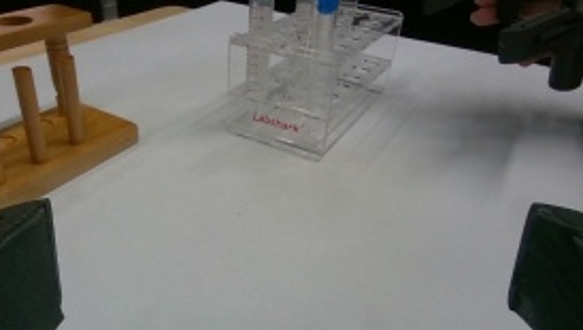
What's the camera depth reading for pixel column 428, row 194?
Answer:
31.0 cm
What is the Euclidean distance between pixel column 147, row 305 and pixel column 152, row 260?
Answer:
3.0 cm
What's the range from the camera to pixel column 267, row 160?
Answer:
32.6 cm
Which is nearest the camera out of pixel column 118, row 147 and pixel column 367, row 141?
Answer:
pixel column 118, row 147
